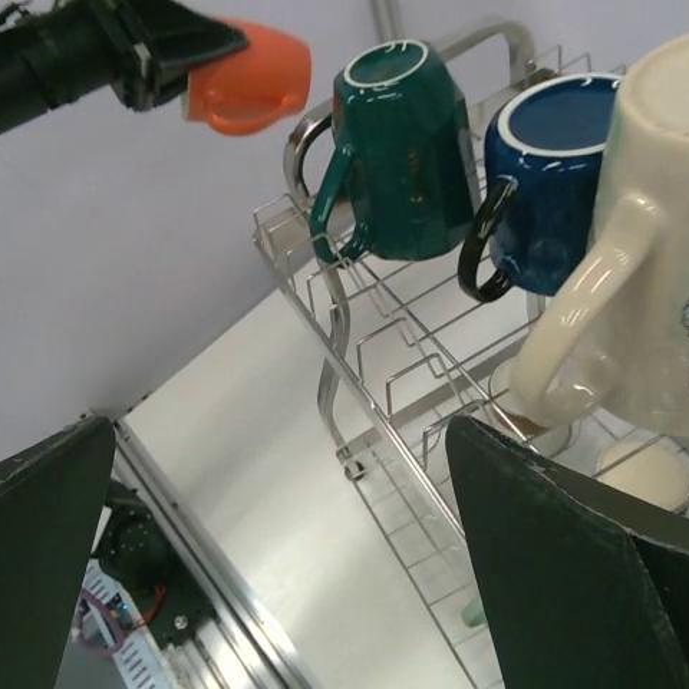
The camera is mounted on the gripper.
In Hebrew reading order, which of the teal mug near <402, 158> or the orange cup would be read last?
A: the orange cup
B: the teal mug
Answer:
A
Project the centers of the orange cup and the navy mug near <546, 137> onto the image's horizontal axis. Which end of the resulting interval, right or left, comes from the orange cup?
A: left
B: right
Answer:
A
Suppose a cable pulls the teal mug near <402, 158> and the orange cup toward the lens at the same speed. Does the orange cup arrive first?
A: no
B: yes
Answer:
A
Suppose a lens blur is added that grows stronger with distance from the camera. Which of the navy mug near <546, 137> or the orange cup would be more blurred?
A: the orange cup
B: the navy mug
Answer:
A
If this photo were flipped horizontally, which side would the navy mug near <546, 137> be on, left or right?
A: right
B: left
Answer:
B
